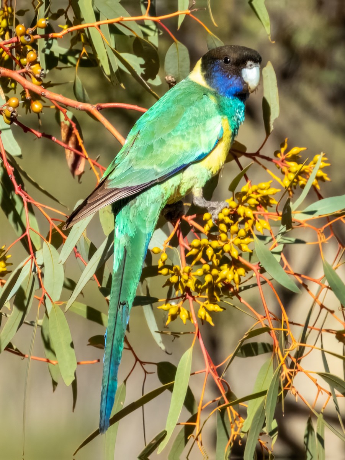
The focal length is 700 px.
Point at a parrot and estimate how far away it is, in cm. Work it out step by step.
Pixel: (166, 177)
Edges: (100, 431), (227, 45)
Size in pixels = sqrt((227 - 100)^2 + (431 - 45)^2) = 406 px
True size ≈ 37.0 cm
Distance from the camera = focal length * true size / size in pixels = 700 * 37.0 / 406 = 63.8 cm
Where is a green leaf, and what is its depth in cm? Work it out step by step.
Pixel: (178, 395)
Edges: (160, 452), (191, 347)
Size in pixels = sqrt((191 - 160)^2 + (452 - 347)^2) = 109 px
True size ≈ 8.9 cm
Distance from the camera = focal length * true size / size in pixels = 700 * 8.9 / 109 = 57.2 cm
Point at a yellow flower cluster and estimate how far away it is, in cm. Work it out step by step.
Pixel: (218, 252)
Edges: (167, 322), (270, 181)
Size in pixels = sqrt((270 - 167)^2 + (322 - 181)^2) = 175 px
True size ≈ 14.3 cm
Distance from the camera = focal length * true size / size in pixels = 700 * 14.3 / 175 = 57.2 cm
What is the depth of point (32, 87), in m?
0.588
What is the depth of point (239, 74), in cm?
67.8
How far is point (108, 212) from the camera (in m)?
0.654
